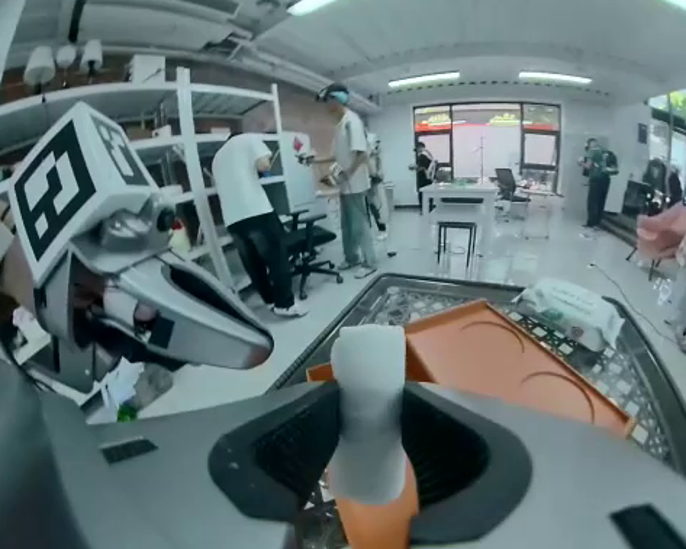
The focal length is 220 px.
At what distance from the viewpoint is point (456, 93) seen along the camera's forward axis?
11.464ft

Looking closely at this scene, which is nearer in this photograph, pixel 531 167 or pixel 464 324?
pixel 464 324

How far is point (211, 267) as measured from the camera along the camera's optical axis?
2.028 meters

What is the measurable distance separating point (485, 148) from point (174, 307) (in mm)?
5558

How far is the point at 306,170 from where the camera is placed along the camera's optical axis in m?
2.540

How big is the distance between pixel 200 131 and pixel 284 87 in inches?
63.48

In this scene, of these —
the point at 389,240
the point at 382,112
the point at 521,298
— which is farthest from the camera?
the point at 382,112

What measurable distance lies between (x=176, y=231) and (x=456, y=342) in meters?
1.928

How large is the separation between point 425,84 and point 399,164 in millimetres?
1877

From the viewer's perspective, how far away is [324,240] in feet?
6.148

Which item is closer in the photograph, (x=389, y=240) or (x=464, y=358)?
(x=464, y=358)

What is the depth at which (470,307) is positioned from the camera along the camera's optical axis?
27.3 cm

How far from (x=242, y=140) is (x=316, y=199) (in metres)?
1.581

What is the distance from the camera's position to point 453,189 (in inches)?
56.56

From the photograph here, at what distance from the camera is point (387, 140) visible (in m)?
4.581

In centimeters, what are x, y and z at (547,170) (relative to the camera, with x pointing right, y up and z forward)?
(431.8, 229.1, 322.9)

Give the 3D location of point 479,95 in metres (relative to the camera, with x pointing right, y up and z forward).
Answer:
(2.739, 3.830, 3.273)

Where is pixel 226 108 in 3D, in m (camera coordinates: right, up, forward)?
(-1.248, 1.701, 1.849)

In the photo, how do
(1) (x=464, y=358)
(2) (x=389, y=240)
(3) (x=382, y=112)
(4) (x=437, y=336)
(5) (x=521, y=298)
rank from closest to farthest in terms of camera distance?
(1) (x=464, y=358)
(4) (x=437, y=336)
(5) (x=521, y=298)
(2) (x=389, y=240)
(3) (x=382, y=112)

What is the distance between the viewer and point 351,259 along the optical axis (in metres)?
2.307

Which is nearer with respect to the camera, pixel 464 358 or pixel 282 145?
pixel 464 358

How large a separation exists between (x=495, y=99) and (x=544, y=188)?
86.77 inches

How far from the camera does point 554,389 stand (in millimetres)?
141
